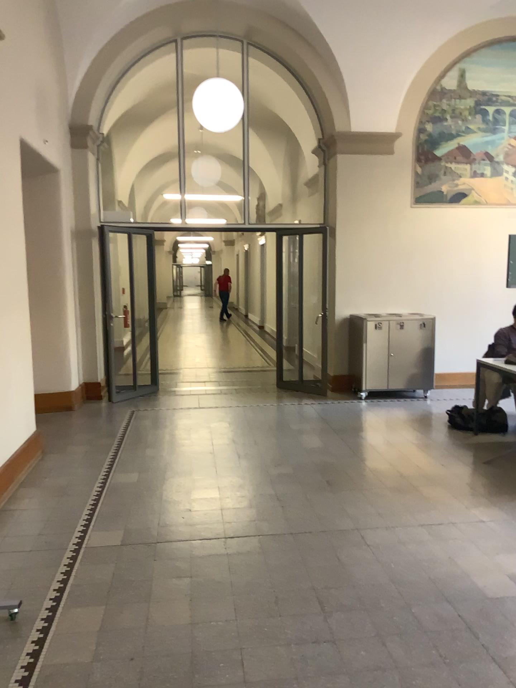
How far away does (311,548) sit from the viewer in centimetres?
320

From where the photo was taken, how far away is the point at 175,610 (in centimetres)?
263

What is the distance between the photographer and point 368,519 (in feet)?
11.7

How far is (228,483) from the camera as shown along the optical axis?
4.17 metres

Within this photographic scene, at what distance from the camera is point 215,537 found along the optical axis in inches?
132

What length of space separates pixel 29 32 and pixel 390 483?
4.49m

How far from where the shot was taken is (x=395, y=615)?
2.57 meters

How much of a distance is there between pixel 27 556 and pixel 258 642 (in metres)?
1.46

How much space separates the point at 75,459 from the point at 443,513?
9.40 ft

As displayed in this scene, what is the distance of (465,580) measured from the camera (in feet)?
9.32

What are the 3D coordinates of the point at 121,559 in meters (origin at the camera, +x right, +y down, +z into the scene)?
(-0.74, 1.21, 3.10)

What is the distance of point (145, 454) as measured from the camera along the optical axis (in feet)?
15.7

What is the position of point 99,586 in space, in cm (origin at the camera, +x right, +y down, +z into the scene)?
(-79, 124, 284)

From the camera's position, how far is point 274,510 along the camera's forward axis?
3.71 metres

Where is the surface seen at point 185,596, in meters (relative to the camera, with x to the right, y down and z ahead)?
(-0.34, 1.25, 2.74)

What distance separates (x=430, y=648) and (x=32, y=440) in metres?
3.35
